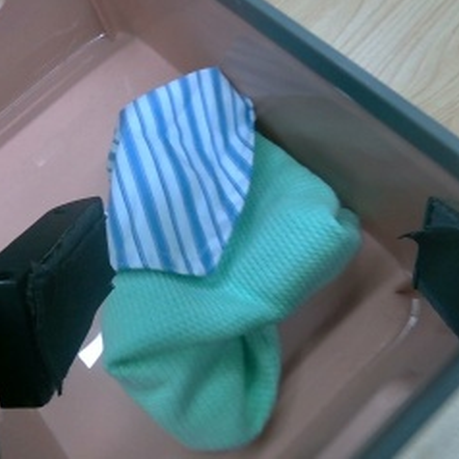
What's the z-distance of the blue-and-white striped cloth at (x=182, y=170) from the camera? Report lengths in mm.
167mm
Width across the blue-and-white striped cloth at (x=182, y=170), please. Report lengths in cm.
5.8cm
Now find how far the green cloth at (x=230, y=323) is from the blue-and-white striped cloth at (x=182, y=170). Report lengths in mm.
62mm
